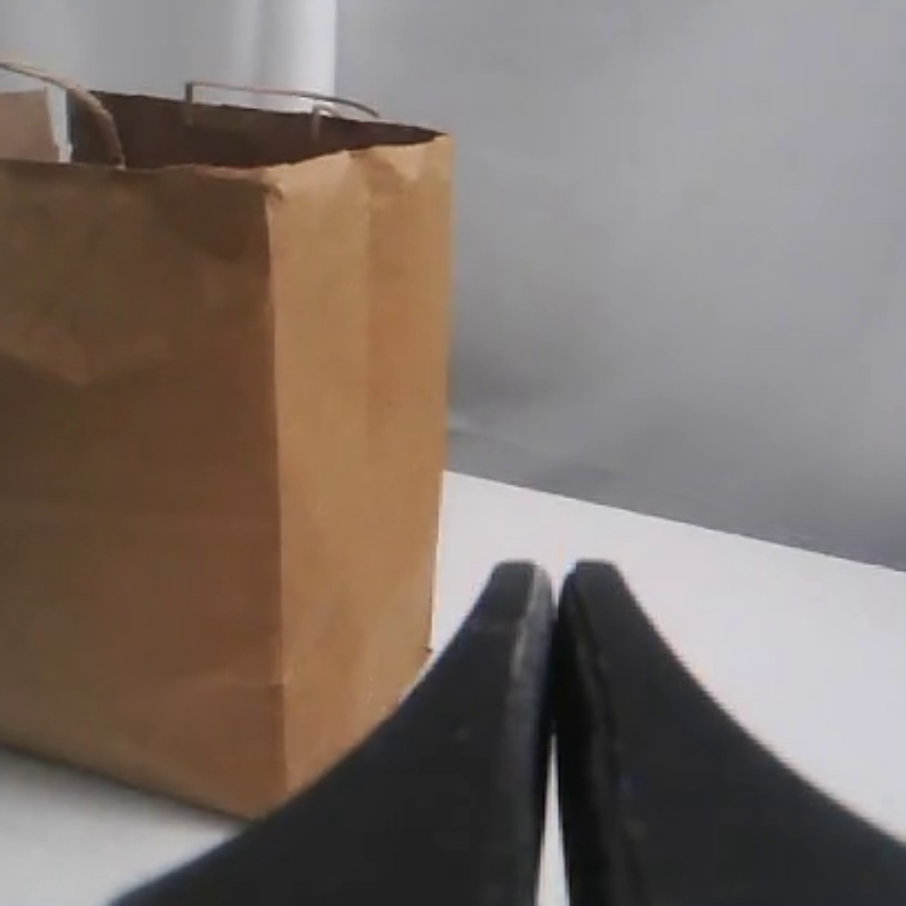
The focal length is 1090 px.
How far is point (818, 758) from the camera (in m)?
0.536
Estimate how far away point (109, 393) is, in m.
0.402
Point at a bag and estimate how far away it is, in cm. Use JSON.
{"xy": [145, 395], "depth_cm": 39.9}
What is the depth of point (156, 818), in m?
0.462
